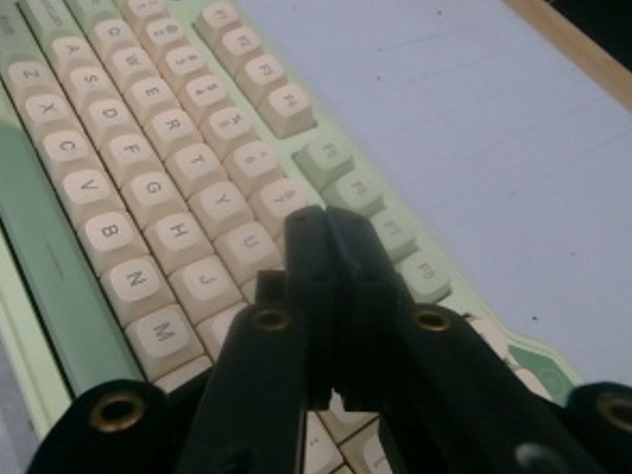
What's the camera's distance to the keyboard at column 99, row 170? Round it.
0.16 m
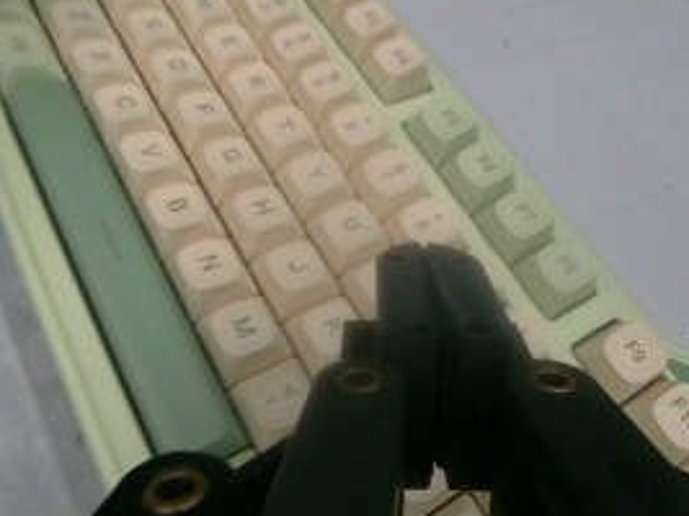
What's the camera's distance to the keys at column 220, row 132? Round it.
0.16 m
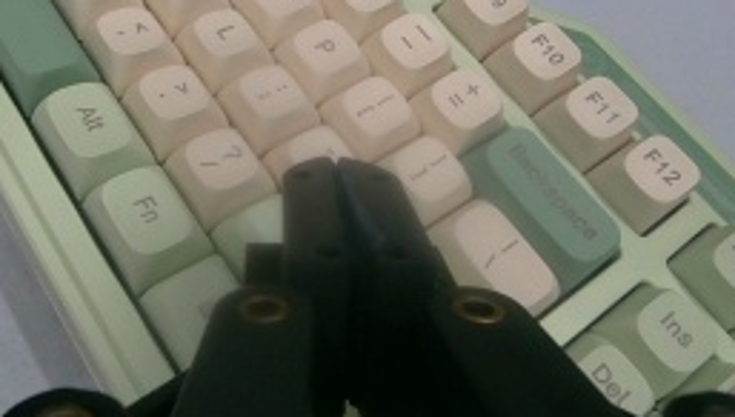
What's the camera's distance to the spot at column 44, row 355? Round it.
0.12 m
